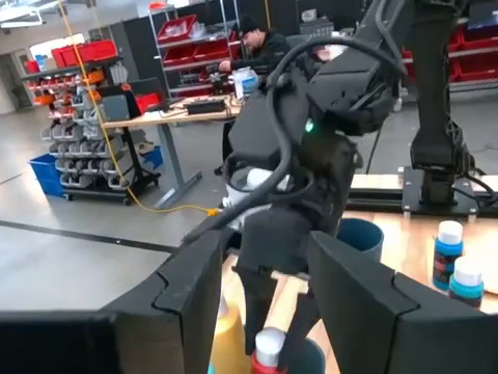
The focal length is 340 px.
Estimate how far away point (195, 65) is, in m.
4.800
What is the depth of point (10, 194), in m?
3.784
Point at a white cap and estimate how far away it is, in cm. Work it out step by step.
Pixel: (269, 341)
Edges: (256, 343), (281, 350)
Span in the image = sqrt((281 - 256)**2 + (350 - 343)**2) = 26 px
Physical span ~ 2.2 cm
Distance = focal length * physical span / span in the image = 340 * 2.2 / 26 = 28.8 cm
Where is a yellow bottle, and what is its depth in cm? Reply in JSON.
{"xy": [225, 342], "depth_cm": 31.7}
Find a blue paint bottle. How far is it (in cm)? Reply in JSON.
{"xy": [448, 245], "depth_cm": 44.8}
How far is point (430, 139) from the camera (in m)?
0.573
